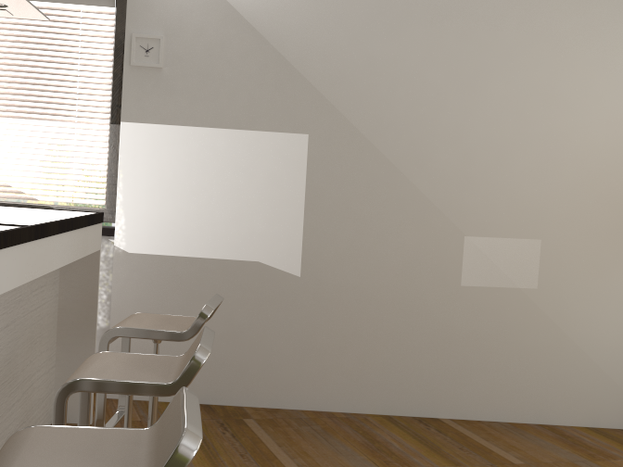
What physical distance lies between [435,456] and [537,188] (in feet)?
5.72

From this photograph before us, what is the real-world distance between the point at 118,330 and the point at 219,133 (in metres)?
1.91

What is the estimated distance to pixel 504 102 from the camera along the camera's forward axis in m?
4.93

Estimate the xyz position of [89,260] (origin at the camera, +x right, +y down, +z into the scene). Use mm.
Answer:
(-1161, 143, 4248)

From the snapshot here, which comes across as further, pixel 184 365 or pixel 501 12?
pixel 501 12

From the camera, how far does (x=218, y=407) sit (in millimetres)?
4847

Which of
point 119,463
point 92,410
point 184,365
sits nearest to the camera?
point 119,463

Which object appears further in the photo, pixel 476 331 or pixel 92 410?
pixel 476 331

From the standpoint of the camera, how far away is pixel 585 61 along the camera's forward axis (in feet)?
16.3

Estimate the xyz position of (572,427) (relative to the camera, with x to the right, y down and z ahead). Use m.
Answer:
(1.59, 1.19, 5.06)

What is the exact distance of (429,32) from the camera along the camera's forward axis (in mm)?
4875

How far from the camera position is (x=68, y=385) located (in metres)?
2.31

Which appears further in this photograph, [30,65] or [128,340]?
[30,65]

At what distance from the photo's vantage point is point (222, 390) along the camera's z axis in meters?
4.89

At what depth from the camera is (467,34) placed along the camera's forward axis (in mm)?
4893

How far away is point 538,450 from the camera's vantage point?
4.51 m

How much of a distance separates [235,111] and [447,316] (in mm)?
1758

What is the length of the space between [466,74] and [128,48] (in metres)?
1.97

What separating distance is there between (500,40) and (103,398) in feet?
10.3

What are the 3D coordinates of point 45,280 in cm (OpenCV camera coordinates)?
(-129, 23, 394)

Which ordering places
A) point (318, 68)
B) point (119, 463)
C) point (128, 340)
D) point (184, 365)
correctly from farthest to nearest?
1. point (318, 68)
2. point (128, 340)
3. point (184, 365)
4. point (119, 463)

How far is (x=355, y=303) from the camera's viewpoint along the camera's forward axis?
16.2ft

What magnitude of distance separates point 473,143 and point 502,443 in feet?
5.71
